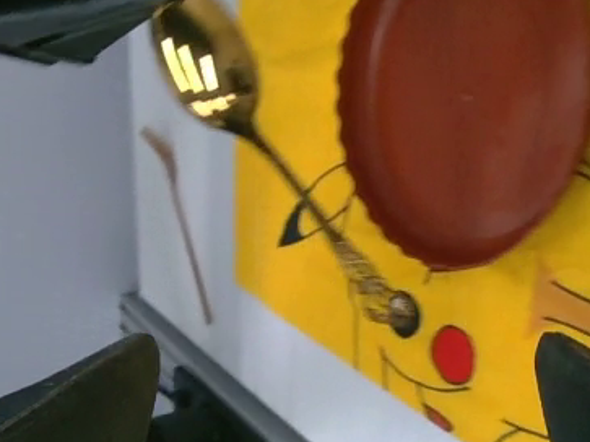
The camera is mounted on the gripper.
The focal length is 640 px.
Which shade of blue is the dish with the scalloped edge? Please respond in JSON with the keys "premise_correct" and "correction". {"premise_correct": false, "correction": "The dish is not blue; it is reddish-brown."}
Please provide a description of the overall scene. A reddish-brown dish with a scalloped edge rests on a yellow mat decorated with red shapes and dark lines. A gold-coloured spoon with an ornate handle is near the dish, with its bowl end close to a dark object at the upper left. A thin brownish utensil lies on the white surface to the left of the mat.
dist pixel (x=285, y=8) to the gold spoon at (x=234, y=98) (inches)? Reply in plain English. The 3D distance between pixel (x=285, y=8) and the gold spoon at (x=234, y=98) comes to 10.1 inches.
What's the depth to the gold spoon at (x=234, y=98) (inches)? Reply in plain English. In this image, the depth of the gold spoon at (x=234, y=98) is roughly 9.0 inches.
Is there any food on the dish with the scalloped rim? No, the dish is empty.
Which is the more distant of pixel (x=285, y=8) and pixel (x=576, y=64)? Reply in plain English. Ranking pixel (x=285, y=8) and pixel (x=576, y=64) by depth, the farther comes out as pixel (x=285, y=8).
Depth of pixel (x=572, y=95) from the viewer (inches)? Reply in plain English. The distance from the camera to pixel (x=572, y=95) is 10.5 inches.
